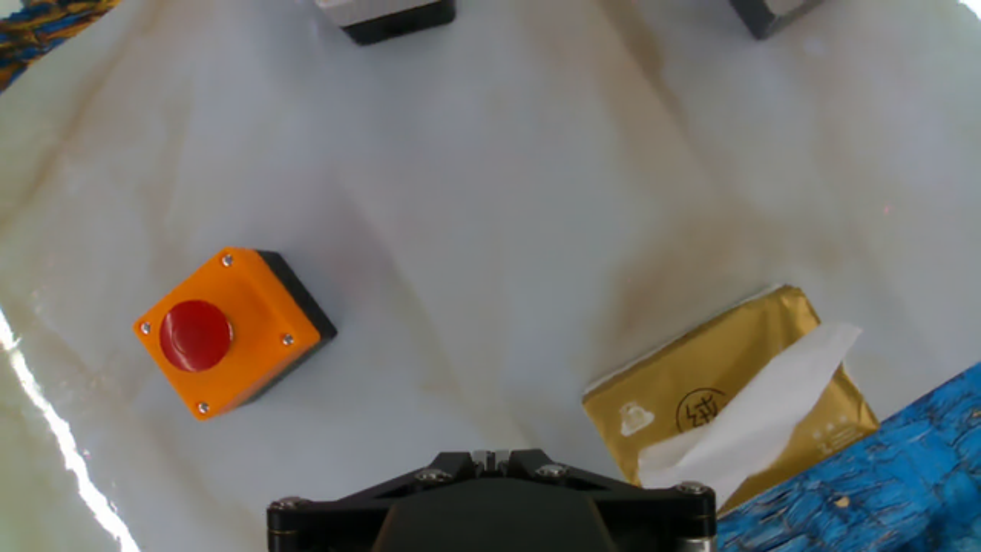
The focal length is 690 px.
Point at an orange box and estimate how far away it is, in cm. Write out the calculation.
Pixel: (239, 324)
Edges: (169, 378), (296, 279)
Size in the image = √((296 − 169)² + (378 − 279)²) = 161 px
Real size ≈ 9.5 cm
Depth = focal length × real size / size in the image = 690 × 9.5 / 161 = 40.7 cm
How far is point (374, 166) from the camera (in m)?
0.459
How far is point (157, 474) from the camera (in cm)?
48.1
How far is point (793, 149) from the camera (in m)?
0.425
